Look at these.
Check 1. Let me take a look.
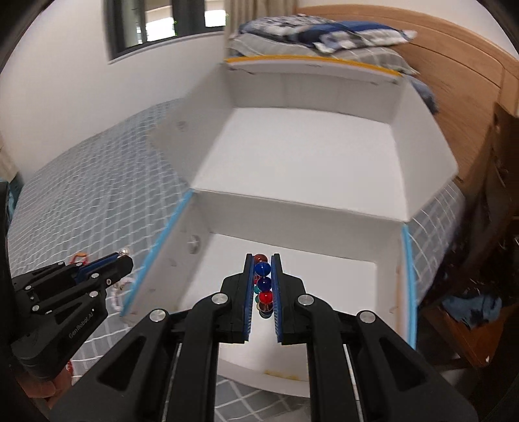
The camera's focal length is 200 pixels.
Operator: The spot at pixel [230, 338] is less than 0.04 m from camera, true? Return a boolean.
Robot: false
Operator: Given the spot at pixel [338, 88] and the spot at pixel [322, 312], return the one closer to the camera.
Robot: spot at pixel [322, 312]
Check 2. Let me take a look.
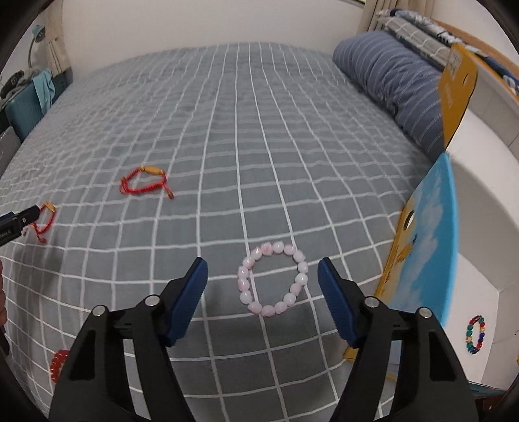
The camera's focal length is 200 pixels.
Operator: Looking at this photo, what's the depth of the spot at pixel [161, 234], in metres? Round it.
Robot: 0.19
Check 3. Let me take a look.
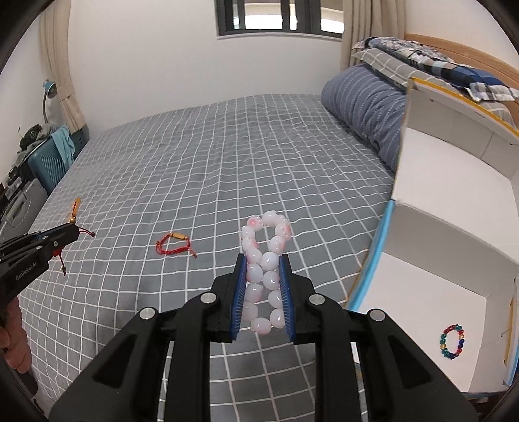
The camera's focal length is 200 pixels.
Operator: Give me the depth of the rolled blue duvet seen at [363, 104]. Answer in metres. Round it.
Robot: 0.57
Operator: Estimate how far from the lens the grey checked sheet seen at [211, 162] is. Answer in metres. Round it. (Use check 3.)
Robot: 0.60
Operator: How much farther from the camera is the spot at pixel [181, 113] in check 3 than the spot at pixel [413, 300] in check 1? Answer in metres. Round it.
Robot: 0.74
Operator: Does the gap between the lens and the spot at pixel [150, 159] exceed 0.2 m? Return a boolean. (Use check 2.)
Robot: true
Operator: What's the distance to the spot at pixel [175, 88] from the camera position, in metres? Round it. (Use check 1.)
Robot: 0.90
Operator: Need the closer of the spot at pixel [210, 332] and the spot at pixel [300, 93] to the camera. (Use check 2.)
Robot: spot at pixel [210, 332]
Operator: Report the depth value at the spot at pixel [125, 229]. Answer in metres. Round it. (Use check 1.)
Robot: 0.40
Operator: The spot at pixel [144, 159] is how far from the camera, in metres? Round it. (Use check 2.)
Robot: 0.27
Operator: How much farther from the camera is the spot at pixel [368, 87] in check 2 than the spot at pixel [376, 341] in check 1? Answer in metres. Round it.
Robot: 0.50
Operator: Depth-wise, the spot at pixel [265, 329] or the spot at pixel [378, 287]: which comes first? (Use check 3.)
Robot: spot at pixel [265, 329]
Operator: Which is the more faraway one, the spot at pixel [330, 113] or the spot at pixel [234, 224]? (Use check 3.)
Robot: spot at pixel [330, 113]
